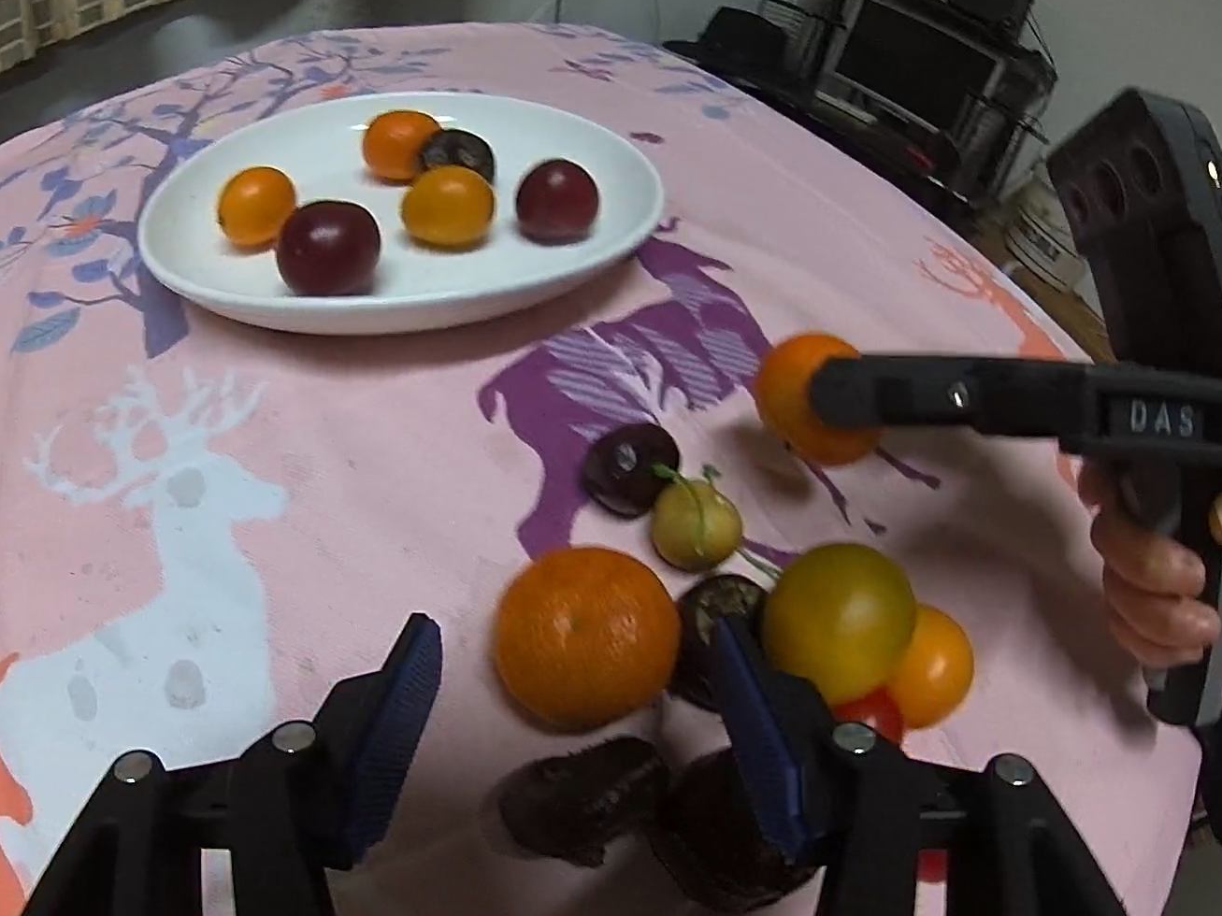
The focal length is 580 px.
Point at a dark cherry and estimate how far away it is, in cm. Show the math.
Location: (630, 468)
Edges: (601, 506), (656, 424)
Size in pixels = √((656 - 601)² + (506 - 424)²) = 99 px
Physical size ≈ 2.9 cm
Distance from the camera = focal length × physical size / size in pixels = 580 × 2.9 / 99 = 17.0 cm
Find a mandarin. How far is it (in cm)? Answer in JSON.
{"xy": [588, 636], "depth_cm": 12.1}
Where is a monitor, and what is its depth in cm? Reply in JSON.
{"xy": [911, 66], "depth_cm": 95.9}
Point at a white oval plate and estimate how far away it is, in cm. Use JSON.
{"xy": [396, 314], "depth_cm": 17.1}
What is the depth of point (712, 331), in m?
0.24
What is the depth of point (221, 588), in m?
0.14
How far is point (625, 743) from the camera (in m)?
0.11
